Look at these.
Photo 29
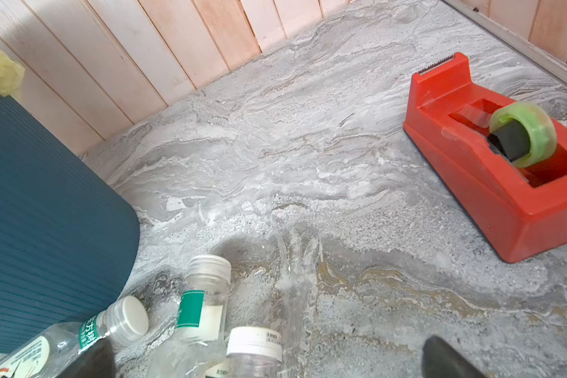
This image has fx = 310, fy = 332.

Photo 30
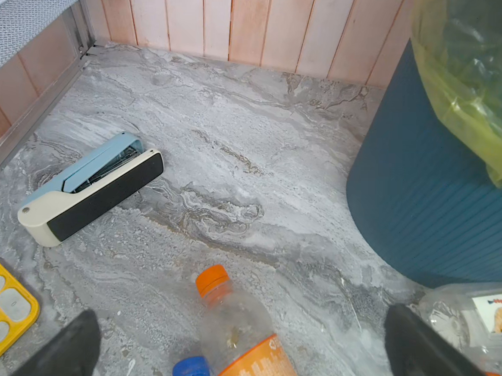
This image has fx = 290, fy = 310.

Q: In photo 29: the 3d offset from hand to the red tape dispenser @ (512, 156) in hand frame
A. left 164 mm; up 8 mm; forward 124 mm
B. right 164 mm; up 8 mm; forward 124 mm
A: B. right 164 mm; up 8 mm; forward 124 mm
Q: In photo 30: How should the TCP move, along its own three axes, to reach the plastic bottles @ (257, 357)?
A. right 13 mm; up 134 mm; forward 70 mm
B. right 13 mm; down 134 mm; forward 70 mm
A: B. right 13 mm; down 134 mm; forward 70 mm
